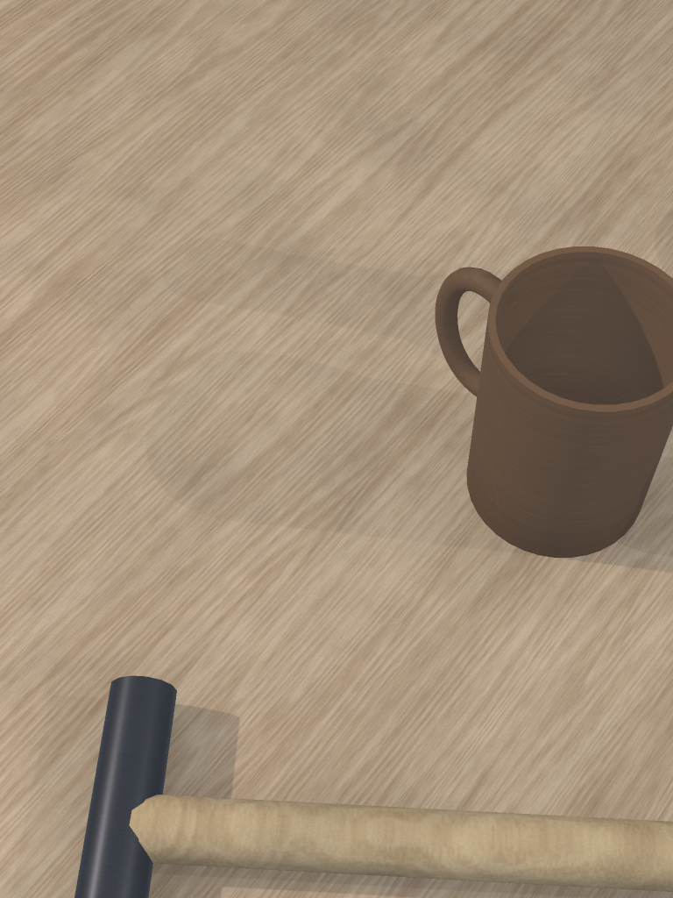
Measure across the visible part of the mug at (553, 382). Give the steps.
Actual size ≈ 13.5 cm
Edges: (553, 250), (553, 557)
Size in the image = 557 − 250 = 307 px
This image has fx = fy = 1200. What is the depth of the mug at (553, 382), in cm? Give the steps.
Distance = focal length × actual size ÷ size in the image = 1200 × 13.5 ÷ 307 = 52.8 cm
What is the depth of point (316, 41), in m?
0.72
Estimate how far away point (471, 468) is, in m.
0.53
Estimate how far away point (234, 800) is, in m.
0.45
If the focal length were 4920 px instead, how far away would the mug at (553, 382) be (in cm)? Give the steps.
Distance = focal length × actual size ÷ size in the image = 4920 × 13.5 ÷ 307 = 216.4 cm
